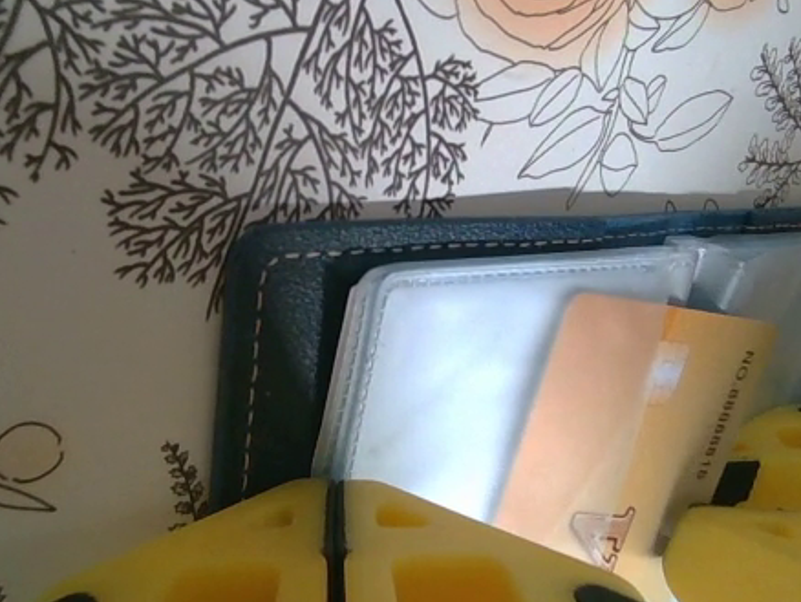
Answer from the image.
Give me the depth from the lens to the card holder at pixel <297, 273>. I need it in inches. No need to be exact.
3

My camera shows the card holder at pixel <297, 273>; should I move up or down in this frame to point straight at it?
up

